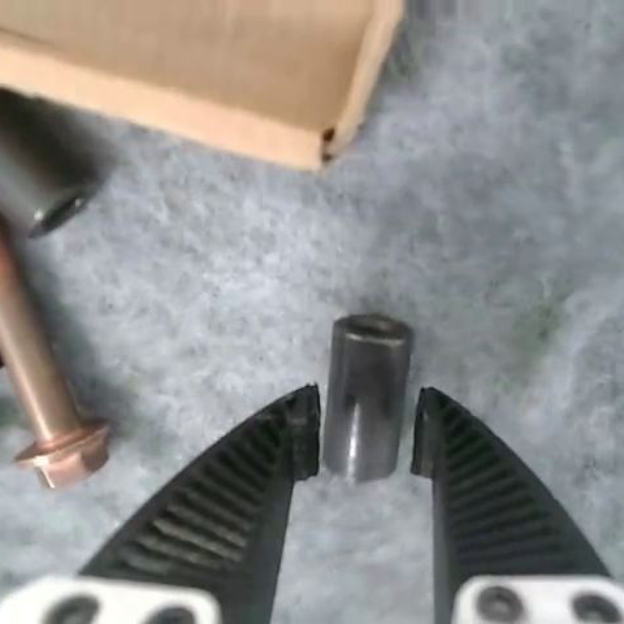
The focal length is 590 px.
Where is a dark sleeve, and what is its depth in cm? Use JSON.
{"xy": [367, 391], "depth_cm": 12.2}
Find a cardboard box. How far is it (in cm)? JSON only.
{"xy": [212, 66], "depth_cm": 12.3}
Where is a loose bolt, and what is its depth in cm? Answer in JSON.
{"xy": [16, 338], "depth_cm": 13.4}
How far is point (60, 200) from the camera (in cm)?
12.0
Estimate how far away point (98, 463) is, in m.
0.139
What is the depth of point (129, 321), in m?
0.143
